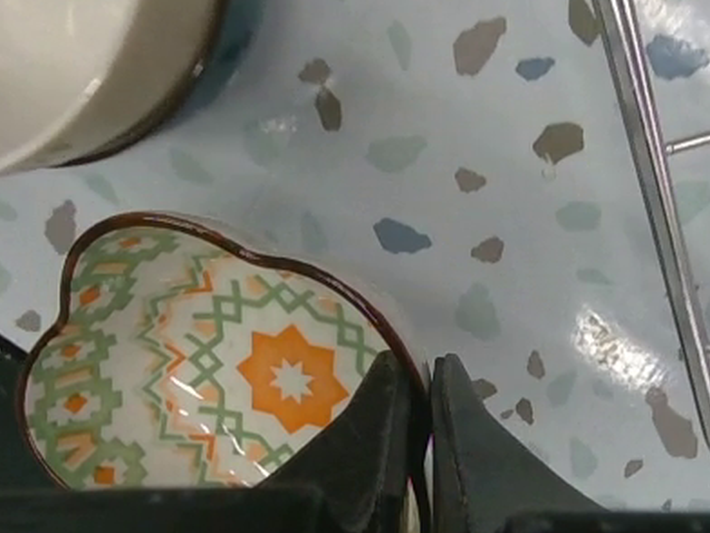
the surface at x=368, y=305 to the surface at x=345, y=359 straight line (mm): 24
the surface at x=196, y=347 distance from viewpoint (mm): 175
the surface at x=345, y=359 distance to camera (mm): 165
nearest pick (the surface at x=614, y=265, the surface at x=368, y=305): surface at x=368, y=305
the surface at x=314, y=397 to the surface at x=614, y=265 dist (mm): 116
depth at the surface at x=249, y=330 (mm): 170
